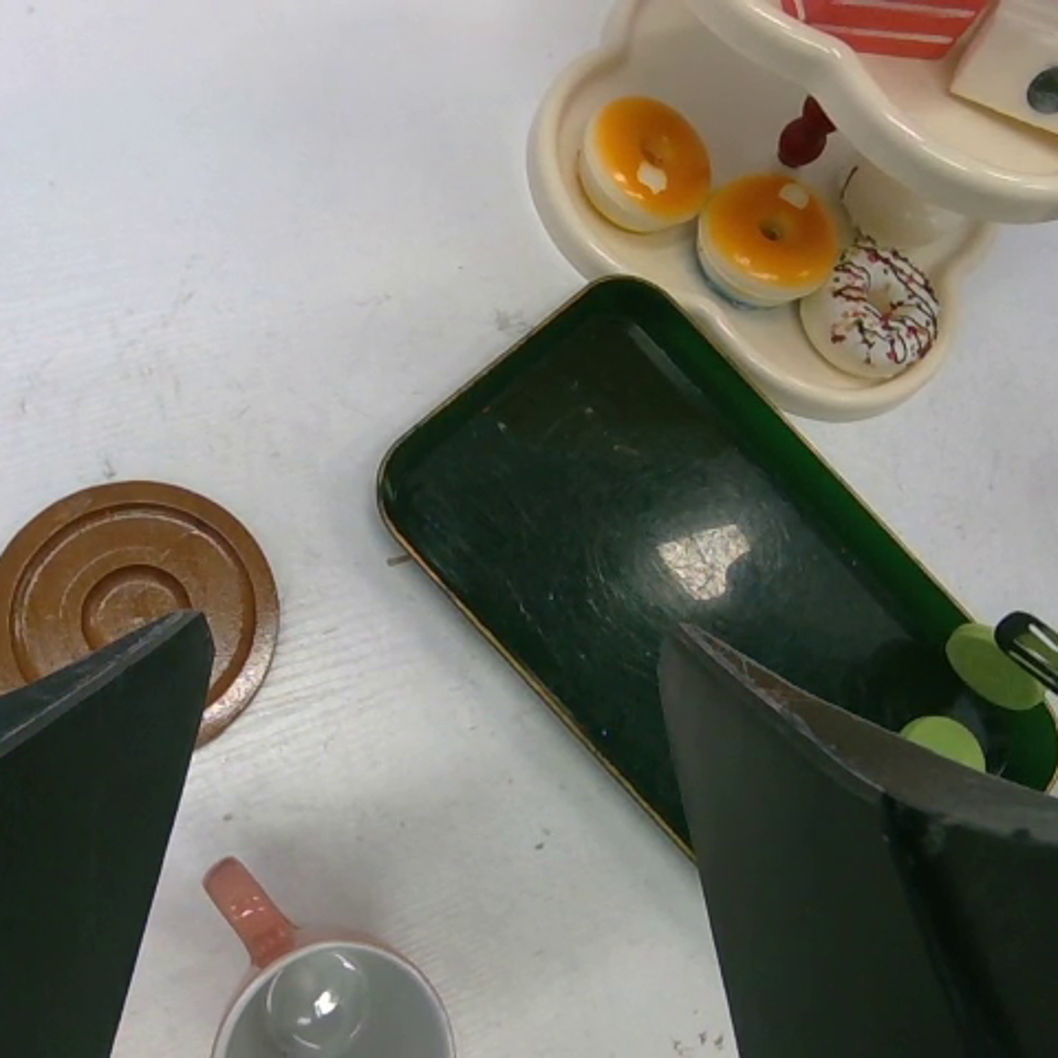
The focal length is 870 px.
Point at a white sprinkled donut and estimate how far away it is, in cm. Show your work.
Position in the image: (873, 318)
Opposite edges: (831, 278), (921, 356)
Size in pixels = sqrt((921 - 831)^2 + (356 - 278)^2) = 119 px
Real size ≈ 5.9 cm
Distance = focal length * real size / size in pixels = 870 * 5.9 / 119 = 43.1 cm
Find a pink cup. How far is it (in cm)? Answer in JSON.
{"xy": [325, 992], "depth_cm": 29.7}
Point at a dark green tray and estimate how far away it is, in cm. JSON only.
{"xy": [605, 494], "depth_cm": 39.9}
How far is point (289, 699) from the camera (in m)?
0.345
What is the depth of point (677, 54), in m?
0.466
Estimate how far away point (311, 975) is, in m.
0.299
